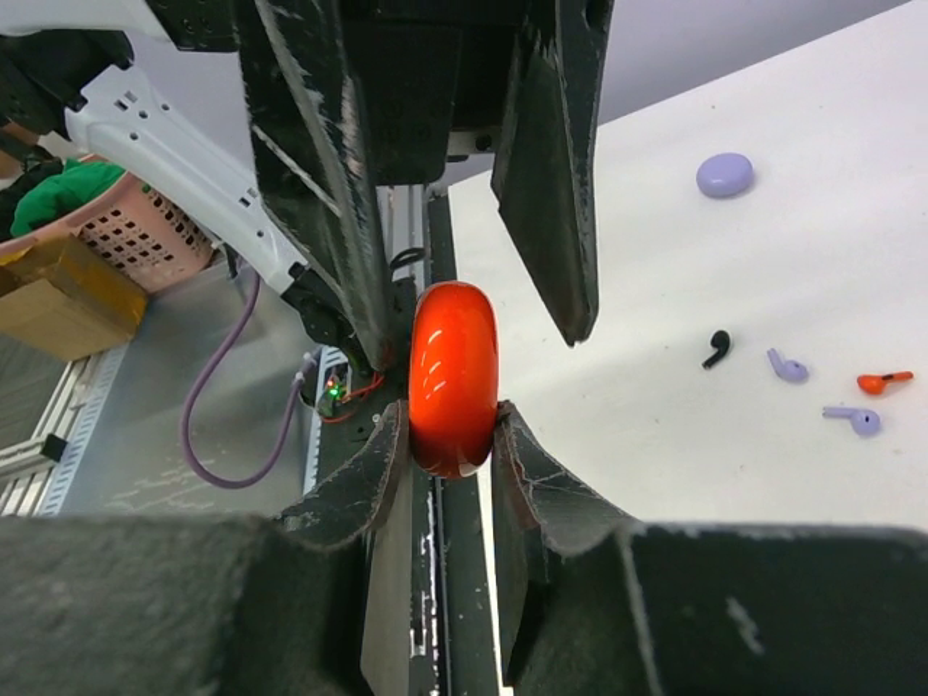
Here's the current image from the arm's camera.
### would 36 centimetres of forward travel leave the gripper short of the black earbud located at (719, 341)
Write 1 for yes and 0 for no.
0

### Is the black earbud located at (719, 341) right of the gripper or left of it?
right

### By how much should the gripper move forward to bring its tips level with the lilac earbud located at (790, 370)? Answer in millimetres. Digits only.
162

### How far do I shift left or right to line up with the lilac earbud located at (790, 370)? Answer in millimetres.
238 right

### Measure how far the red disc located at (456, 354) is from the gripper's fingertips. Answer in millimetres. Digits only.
33

